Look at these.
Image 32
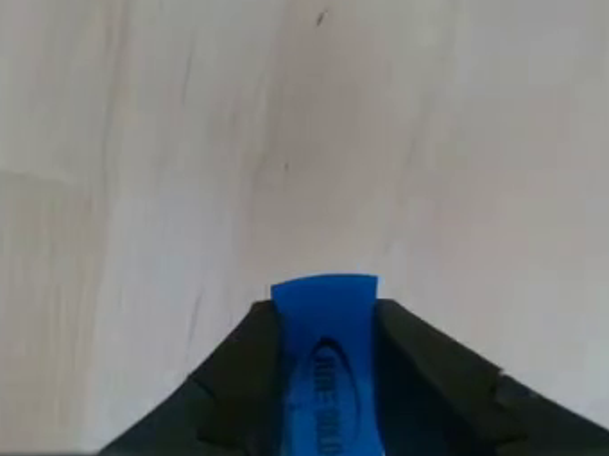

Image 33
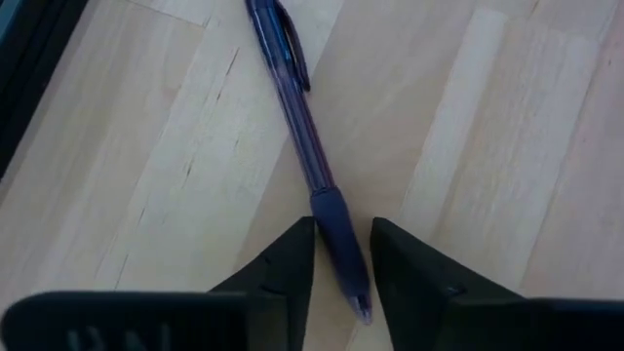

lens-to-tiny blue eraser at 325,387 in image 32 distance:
99 millimeters.
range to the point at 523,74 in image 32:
185 millimeters.
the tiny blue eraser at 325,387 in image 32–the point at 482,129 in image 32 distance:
121 millimeters.
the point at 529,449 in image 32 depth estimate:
59 millimeters.
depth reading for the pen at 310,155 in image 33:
104 millimeters.
